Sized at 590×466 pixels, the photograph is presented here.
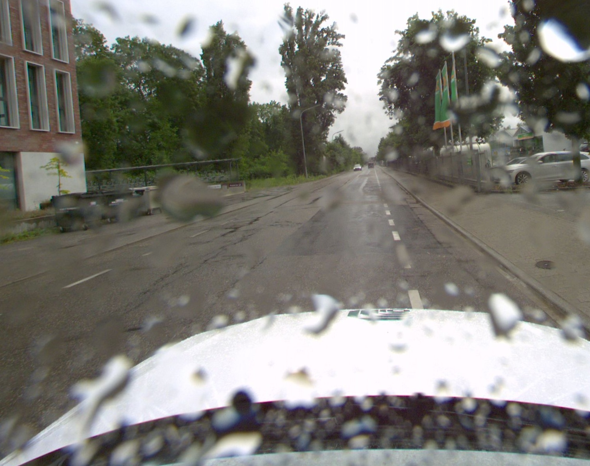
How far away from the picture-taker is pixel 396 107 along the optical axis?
84.6 feet

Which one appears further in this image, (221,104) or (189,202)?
(221,104)

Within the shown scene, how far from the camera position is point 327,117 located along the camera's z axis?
6112 centimetres

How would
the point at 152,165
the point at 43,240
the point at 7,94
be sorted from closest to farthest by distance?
the point at 43,240 → the point at 7,94 → the point at 152,165

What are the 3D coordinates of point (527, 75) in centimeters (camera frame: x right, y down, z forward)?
(976, -641, 1362)

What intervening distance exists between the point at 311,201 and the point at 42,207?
1035 cm

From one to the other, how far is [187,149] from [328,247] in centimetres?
5361

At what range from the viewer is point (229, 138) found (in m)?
64.1

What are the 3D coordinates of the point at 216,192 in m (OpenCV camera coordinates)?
(-6.44, -3.59, 35.22)

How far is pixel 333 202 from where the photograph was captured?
15.4 meters

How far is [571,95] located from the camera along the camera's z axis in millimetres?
11915

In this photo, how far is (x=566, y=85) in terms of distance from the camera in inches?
452

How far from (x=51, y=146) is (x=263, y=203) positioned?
9.69 meters

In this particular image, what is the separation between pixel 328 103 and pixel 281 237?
183ft

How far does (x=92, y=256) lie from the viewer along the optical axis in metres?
9.71

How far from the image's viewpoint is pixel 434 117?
25669 millimetres

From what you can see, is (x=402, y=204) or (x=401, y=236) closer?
(x=401, y=236)

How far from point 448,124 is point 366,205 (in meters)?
10.5

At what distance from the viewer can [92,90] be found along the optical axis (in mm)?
41650

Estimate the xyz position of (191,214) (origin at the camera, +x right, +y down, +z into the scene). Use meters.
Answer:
(-4.31, -0.90, 18.05)

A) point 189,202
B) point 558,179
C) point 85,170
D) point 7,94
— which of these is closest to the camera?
point 558,179

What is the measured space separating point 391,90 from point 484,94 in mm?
6537

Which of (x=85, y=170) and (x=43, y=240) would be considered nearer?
(x=43, y=240)
